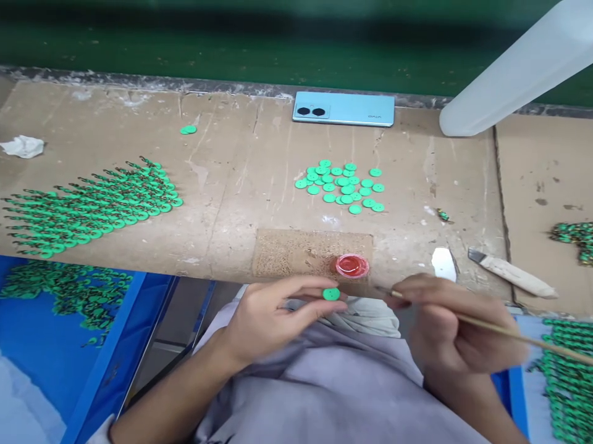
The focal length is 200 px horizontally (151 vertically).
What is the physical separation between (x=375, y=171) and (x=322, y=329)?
347mm

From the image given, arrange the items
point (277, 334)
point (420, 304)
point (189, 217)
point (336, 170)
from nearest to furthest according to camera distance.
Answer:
point (420, 304) → point (277, 334) → point (189, 217) → point (336, 170)

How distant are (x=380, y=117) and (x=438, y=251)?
0.284 meters

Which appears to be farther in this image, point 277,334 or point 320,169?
point 320,169

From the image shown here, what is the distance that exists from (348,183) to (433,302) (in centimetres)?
22.2

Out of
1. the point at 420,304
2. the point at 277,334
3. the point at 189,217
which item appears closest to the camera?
the point at 420,304

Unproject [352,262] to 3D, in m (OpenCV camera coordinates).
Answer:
(0.074, 0.072, 0.268)

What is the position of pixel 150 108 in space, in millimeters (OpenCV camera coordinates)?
(-248, -254, 315)

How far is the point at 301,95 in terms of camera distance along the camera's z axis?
324mm

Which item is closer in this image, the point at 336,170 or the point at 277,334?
the point at 277,334

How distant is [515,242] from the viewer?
29.3 cm

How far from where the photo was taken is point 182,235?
0.271 metres

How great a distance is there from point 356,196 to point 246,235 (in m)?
0.178

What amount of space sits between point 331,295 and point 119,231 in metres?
0.310

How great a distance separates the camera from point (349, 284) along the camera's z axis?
26.6 centimetres

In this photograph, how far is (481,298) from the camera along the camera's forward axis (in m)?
0.127

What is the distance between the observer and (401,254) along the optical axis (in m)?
0.282

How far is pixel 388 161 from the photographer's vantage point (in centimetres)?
31.4

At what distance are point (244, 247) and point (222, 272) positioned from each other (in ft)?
0.175

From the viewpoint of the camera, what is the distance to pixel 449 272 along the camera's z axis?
281 millimetres

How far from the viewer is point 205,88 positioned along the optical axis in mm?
328

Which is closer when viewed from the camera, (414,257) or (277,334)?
(277,334)

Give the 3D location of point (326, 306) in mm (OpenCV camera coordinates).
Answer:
(27, 105, 187)
